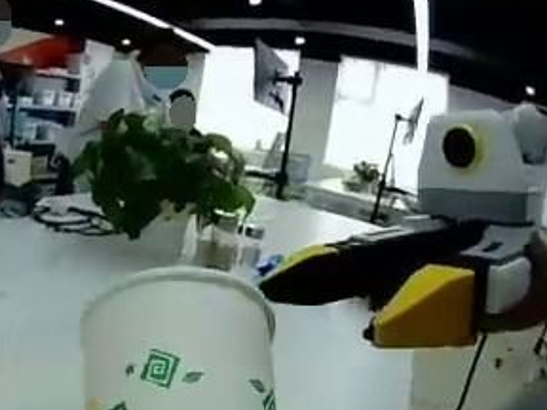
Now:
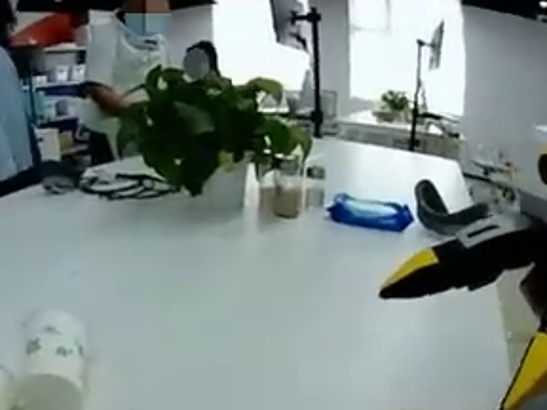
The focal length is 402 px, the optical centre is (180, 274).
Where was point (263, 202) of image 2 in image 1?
[198, 253]
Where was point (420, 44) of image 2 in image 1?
[398, 118]
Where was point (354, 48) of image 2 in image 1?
[335, 116]
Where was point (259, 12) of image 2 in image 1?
[245, 68]
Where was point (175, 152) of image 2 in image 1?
[120, 195]
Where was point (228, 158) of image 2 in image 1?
[170, 207]
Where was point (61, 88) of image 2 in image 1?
[46, 112]
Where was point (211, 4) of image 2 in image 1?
[205, 53]
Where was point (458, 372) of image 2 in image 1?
out of view
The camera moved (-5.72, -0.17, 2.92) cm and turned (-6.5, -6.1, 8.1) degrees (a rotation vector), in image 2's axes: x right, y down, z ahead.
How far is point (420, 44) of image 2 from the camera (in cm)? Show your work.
Match in image 1: (398, 118)
Lens distortion: too large to triangulate
Estimated depth ≈ 218.1 cm
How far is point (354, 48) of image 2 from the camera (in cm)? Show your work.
Match in image 1: (335, 116)
Lens distortion: too large to triangulate
Estimated depth ≈ 461.7 cm
